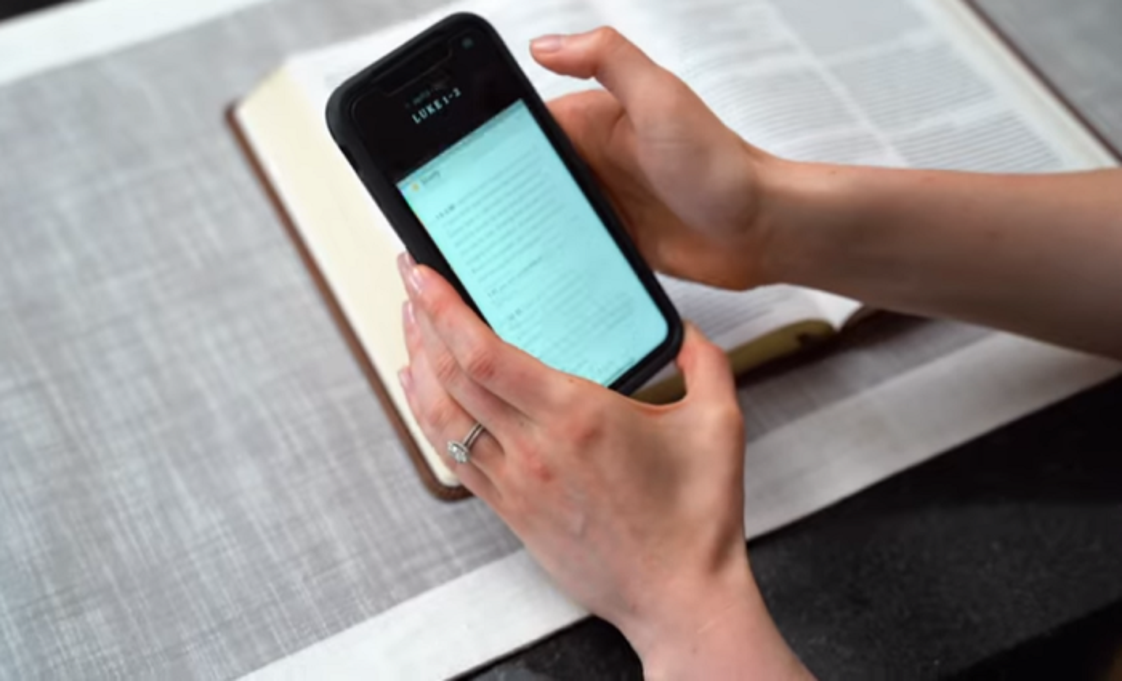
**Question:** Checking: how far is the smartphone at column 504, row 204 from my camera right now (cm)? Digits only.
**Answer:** 71.0

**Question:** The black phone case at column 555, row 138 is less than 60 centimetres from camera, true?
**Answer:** no

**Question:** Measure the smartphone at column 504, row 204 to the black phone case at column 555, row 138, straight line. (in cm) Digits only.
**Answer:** 3.7

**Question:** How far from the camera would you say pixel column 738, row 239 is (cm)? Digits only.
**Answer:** 74.2

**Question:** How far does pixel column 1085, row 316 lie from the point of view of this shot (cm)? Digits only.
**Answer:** 73.4

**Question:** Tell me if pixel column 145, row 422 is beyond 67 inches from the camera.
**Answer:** no

